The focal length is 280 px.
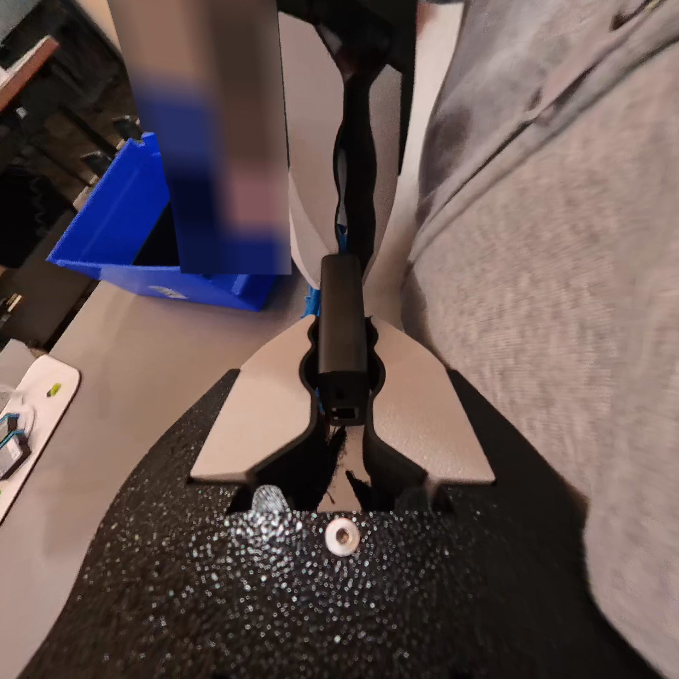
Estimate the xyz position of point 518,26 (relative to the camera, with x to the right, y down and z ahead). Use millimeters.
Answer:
(65, -114, 103)

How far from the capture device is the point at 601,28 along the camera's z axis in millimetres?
71

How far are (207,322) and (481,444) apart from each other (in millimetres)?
349

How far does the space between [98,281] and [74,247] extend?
236mm

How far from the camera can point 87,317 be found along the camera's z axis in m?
0.48

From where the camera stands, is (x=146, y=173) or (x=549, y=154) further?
(x=146, y=173)

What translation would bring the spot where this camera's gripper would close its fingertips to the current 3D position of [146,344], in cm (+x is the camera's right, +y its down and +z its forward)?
(-26.1, 1.6, 24.1)

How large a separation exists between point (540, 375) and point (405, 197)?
0.924 feet

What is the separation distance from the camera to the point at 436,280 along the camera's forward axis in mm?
119

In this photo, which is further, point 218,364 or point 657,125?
point 218,364

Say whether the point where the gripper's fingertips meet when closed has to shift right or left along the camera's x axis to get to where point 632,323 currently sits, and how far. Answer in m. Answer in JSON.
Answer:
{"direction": "right", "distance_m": 0.055}

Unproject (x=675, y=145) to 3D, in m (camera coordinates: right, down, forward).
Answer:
(0.063, -0.037, 0.054)

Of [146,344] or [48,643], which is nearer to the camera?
[48,643]

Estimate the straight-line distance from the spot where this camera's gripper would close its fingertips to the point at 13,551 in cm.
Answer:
49.4

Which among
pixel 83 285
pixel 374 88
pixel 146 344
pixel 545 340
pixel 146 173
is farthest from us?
pixel 83 285

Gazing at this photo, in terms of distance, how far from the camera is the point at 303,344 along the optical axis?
0.10 metres

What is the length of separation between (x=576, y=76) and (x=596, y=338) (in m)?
0.07

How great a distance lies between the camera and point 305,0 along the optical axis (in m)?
0.09

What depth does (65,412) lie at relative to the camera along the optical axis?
39.7 centimetres

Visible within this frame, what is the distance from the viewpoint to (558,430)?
6.7 cm

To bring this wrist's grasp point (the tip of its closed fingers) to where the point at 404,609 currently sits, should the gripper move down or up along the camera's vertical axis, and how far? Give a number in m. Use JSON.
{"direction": "down", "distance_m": 0.049}

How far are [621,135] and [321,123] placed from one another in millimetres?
84

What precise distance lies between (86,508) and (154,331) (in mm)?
211

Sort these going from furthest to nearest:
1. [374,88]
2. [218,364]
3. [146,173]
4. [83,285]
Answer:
[83,285]
[146,173]
[218,364]
[374,88]

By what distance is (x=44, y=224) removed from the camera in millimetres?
1309

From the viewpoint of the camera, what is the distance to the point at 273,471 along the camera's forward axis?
65mm

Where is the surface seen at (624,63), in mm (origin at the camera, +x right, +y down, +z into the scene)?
(64, -62, 64)
